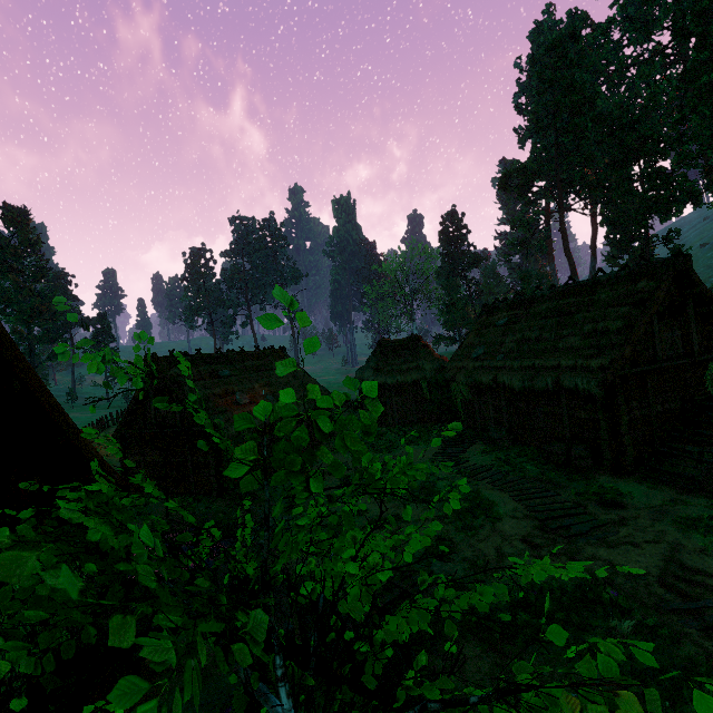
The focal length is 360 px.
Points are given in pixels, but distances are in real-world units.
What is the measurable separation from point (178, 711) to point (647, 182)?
48.2 m

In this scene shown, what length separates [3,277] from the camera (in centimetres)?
5366

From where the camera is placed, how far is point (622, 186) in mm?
36438

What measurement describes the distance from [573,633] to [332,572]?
5.49m

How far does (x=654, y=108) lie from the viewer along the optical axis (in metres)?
37.7

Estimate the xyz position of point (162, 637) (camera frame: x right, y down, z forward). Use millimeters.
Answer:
(-501, 725, 918)

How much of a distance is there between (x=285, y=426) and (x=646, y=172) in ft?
151

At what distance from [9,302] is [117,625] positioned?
2894 inches

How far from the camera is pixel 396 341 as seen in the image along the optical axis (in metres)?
27.7

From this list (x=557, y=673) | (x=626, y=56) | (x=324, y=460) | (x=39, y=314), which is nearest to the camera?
(x=324, y=460)

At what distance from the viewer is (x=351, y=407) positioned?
3378 centimetres

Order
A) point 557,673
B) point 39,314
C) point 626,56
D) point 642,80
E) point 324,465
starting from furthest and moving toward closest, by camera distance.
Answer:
1. point 39,314
2. point 626,56
3. point 642,80
4. point 324,465
5. point 557,673

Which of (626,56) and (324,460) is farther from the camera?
(626,56)

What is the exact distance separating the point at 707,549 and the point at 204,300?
75.6 meters

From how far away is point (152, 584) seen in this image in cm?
130

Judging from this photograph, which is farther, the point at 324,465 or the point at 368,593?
the point at 324,465

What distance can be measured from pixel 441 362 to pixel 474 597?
958 inches

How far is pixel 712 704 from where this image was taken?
1333 millimetres

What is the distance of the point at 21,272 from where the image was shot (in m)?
55.2

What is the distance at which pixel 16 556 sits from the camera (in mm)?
695

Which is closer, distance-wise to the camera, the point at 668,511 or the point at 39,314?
the point at 668,511

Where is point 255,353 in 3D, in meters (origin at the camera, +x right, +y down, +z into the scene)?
(-7.75, -0.21, 27.39)

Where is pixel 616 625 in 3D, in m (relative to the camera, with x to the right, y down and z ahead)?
(4.44, 4.59, 6.09)
